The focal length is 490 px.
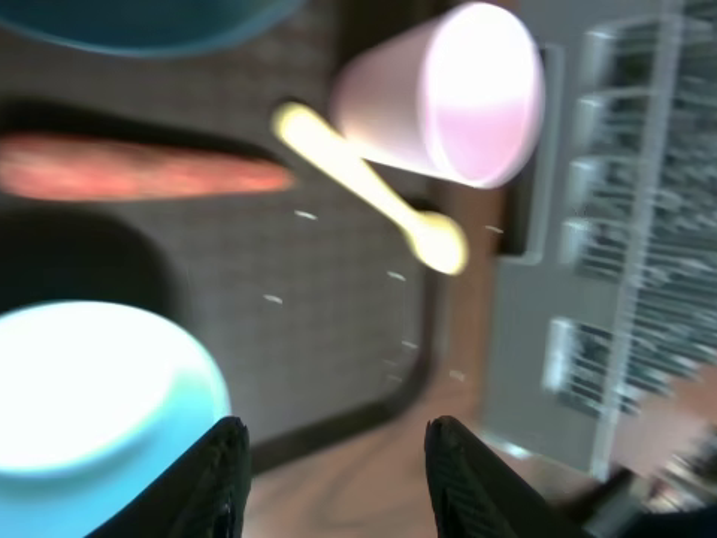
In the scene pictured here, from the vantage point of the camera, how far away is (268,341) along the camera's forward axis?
27.4 cm

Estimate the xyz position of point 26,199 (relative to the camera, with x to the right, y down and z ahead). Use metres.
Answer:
(-0.136, -0.028, 0.190)

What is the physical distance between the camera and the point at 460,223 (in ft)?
1.165

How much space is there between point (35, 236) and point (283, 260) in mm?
119

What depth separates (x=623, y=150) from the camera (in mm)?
309

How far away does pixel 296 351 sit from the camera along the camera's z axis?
287 millimetres

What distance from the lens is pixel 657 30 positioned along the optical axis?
28.2 centimetres

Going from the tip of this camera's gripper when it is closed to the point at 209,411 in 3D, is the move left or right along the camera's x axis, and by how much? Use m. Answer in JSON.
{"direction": "left", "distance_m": 0.060}

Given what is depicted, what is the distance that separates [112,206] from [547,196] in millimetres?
276

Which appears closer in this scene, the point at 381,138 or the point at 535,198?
the point at 381,138

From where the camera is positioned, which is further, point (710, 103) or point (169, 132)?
point (710, 103)

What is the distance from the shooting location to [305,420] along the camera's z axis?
0.302 metres

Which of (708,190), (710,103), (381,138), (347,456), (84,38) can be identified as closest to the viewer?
(84,38)

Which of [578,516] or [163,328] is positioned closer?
[163,328]

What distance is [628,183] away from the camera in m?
0.307

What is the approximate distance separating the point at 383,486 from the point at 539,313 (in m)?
0.173

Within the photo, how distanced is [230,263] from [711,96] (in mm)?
534

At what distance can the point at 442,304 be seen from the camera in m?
0.358

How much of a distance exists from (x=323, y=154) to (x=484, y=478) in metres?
0.217

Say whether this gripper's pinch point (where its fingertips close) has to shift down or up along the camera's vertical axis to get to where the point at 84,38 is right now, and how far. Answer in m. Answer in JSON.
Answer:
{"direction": "up", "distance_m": 0.111}

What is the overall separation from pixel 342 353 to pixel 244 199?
0.119 metres

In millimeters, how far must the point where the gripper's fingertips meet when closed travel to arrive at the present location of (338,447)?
234

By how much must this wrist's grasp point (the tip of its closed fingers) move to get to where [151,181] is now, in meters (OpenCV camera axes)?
(-0.080, -0.070, 0.102)

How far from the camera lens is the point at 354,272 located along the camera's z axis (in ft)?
0.987

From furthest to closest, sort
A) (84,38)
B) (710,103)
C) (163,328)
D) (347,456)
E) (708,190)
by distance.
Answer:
(708,190) → (710,103) → (347,456) → (163,328) → (84,38)

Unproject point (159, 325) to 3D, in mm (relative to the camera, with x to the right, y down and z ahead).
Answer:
(-79, 22, 189)

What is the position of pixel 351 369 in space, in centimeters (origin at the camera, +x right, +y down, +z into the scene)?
(-0.5, 6.5, 31.6)
